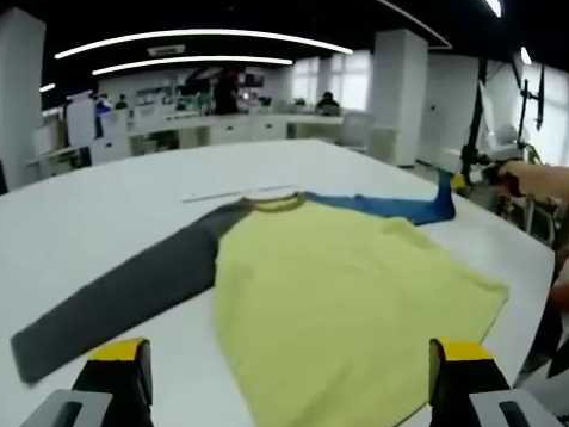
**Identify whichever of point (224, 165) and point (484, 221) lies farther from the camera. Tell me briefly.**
Point (224, 165) lies farther out.

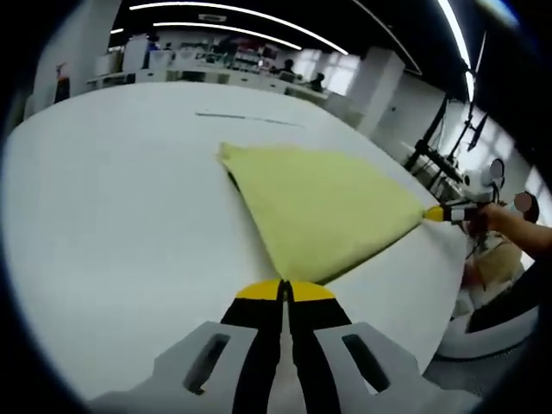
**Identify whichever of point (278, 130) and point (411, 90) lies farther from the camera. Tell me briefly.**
Point (411, 90) lies farther out.

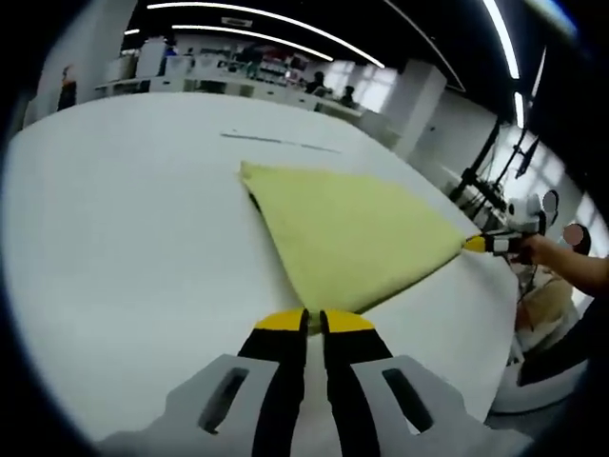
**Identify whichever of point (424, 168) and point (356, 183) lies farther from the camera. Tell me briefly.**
Point (424, 168) lies farther out.

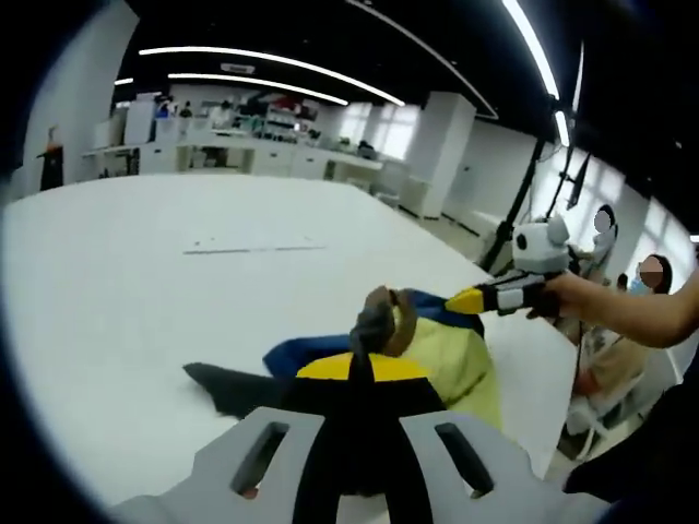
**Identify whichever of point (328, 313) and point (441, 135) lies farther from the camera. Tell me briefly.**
Point (441, 135) lies farther out.

